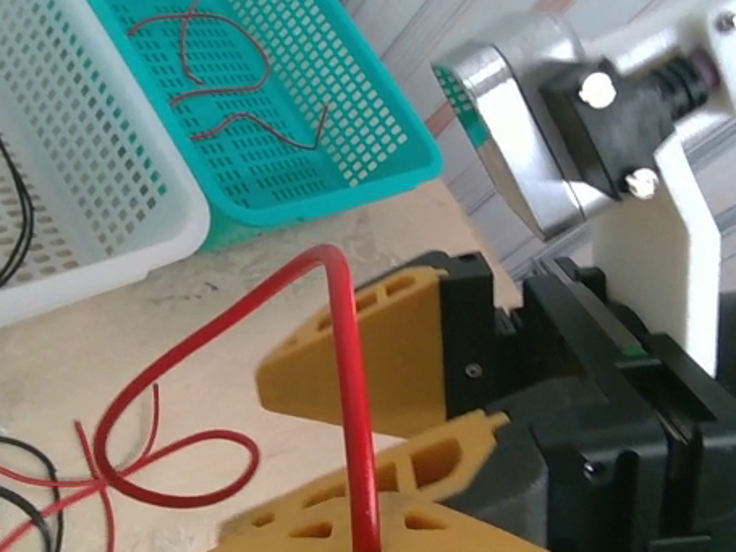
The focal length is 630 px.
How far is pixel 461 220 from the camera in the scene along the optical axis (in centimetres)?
74.8

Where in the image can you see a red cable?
(353, 395)

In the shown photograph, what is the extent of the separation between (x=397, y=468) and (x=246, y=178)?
48.7 cm

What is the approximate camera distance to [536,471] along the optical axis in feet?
0.341

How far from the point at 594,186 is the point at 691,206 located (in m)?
0.019

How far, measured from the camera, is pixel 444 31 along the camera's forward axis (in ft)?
2.580

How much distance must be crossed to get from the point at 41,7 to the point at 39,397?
0.266m

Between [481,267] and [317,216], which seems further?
[317,216]

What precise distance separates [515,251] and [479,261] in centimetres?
63.7

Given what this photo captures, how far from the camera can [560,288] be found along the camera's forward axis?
16.0cm

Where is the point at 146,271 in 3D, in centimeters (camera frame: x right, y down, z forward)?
(-12.5, -0.3, 35.3)

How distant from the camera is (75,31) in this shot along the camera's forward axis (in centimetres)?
42.1

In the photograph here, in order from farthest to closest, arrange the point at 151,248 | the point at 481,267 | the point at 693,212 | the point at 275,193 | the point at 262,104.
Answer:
1. the point at 262,104
2. the point at 275,193
3. the point at 151,248
4. the point at 481,267
5. the point at 693,212

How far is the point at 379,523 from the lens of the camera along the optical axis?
2.88 inches

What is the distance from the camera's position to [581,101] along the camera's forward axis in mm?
111

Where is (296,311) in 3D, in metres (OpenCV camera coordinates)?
(-0.061, 0.030, 0.536)

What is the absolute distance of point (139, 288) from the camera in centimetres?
46.0

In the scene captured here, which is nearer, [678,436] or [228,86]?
[678,436]
